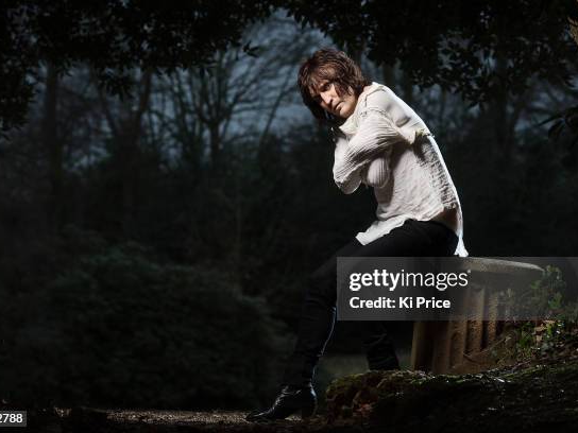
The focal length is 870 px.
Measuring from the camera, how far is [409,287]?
492 centimetres

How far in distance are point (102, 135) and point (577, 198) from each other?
10.7m

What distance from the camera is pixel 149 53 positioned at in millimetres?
7490

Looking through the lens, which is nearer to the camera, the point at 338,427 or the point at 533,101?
the point at 338,427

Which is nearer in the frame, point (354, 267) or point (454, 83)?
point (354, 267)

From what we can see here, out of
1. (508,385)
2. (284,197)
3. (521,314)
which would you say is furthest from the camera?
(284,197)

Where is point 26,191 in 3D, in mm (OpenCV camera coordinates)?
(-5864, -557, 19242)

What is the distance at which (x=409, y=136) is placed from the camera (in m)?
4.39

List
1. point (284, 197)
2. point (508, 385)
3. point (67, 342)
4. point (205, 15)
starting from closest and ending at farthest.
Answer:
point (508, 385) → point (205, 15) → point (67, 342) → point (284, 197)

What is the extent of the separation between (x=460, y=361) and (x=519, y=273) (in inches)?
25.8

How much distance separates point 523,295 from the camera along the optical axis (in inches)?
213

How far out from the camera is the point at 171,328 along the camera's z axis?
10.8 m

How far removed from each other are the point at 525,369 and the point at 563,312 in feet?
3.16

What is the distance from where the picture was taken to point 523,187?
56.4 ft

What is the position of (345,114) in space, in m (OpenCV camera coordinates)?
(0.30, -0.54, 4.54)

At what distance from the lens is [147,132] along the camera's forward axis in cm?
2063

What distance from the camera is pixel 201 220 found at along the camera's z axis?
1735 centimetres

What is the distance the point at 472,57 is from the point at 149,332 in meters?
5.42

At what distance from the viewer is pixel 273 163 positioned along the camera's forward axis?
60.7 ft

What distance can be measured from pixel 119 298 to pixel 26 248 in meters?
6.13

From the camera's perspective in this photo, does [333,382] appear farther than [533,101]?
No

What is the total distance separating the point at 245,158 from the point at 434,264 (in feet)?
44.6

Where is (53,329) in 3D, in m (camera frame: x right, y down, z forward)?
(-2.90, 1.40, 10.65)
